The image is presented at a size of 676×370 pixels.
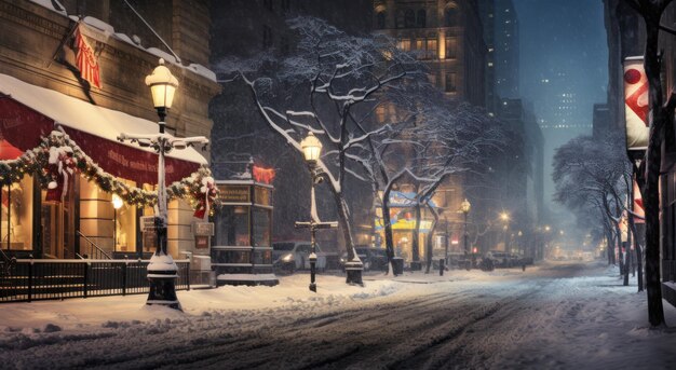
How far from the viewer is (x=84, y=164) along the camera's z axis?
1895cm

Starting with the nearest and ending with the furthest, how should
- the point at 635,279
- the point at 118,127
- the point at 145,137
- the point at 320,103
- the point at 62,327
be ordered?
the point at 62,327 < the point at 145,137 < the point at 118,127 < the point at 635,279 < the point at 320,103

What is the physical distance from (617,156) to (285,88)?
84.7 feet

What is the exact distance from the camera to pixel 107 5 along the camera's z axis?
24.6 m

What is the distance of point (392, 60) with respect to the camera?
45.9 m

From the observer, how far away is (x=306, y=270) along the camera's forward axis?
51.6 m

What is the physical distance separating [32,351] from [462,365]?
20.1 ft

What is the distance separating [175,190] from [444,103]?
38.2 meters

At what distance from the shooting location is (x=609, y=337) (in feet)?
43.3

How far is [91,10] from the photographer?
2370 centimetres

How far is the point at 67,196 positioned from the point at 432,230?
42.2 meters

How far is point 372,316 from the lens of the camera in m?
18.9

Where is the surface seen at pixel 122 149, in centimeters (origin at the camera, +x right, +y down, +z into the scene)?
(-573, -95, 2106)

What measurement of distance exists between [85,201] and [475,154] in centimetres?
3862

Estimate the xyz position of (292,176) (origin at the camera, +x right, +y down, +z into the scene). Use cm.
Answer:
(-414, -78, 7144)

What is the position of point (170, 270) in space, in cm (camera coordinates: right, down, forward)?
(-376, 191, 1773)

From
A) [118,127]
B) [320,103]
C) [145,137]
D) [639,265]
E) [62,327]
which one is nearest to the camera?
[62,327]

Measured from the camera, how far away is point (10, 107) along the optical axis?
56.6 feet

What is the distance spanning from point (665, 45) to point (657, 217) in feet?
38.7

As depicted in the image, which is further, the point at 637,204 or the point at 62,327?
the point at 637,204

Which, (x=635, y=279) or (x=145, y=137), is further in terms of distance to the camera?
(x=635, y=279)

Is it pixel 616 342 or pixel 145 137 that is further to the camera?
pixel 145 137

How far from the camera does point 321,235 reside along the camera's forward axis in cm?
7900
